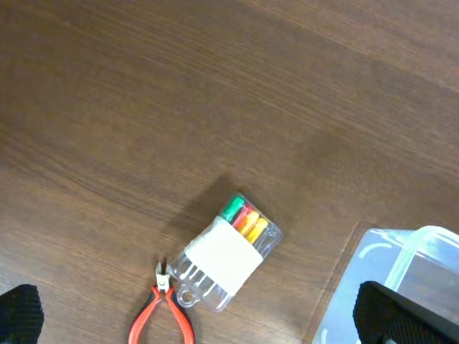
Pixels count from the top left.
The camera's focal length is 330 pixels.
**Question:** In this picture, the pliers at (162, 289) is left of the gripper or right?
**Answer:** left

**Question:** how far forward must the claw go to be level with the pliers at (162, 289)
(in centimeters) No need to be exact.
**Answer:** 20

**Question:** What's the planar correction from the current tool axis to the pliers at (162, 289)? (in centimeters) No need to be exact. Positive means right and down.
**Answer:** -4, 19

